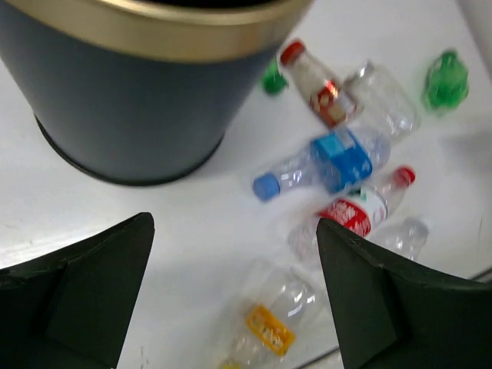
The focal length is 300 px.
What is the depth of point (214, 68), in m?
0.164
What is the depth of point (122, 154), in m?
0.262
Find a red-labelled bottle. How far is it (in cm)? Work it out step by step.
Position in the image: (318, 84)
Edge pixels: (286, 47), (347, 120)
Size in pixels = √((347 − 286)² + (120 − 47)²) = 95 px
True size ≈ 14.4 cm
Depth = focal length × true size / size in pixels = 300 × 14.4 / 95 = 45.5 cm
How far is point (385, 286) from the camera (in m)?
0.075
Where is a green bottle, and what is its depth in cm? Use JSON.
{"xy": [447, 81], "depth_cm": 53.2}
